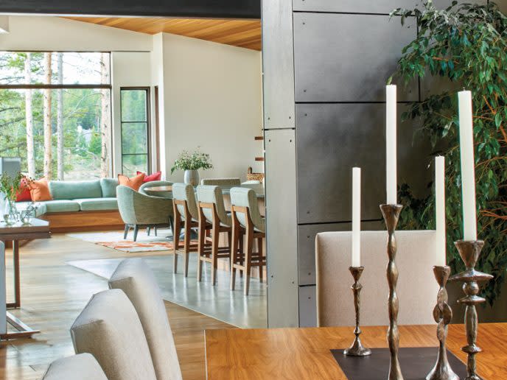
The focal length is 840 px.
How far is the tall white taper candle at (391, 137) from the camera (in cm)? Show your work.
Edges: (391, 84), (390, 205)
True size: about 24.7 cm
Apparent size = sqrt((391 - 390)^2 + (205 - 84)^2) = 121 px
Depth = focal length * true size / apparent size = 840 * 24.7 / 121 = 171.5 cm
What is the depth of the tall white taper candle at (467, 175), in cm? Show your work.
Edges: (464, 90), (470, 241)
True size: about 24.6 cm
Apparent size = sqrt((470 - 464)^2 + (241 - 90)^2) = 151 px
Depth = focal length * true size / apparent size = 840 * 24.6 / 151 = 136.8 cm
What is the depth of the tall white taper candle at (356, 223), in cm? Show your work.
Edges: (356, 167), (356, 267)
True size: about 23.6 cm
Apparent size = 267 - 167 = 100 px
Depth = focal length * true size / apparent size = 840 * 23.6 / 100 = 198.2 cm
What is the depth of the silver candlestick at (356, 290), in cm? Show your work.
Edges: (357, 266), (356, 357)
True size: about 23.7 cm
Apparent size = sqrt((357 - 356)^2 + (357 - 266)^2) = 91 px
Depth = focal length * true size / apparent size = 840 * 23.7 / 91 = 218.8 cm
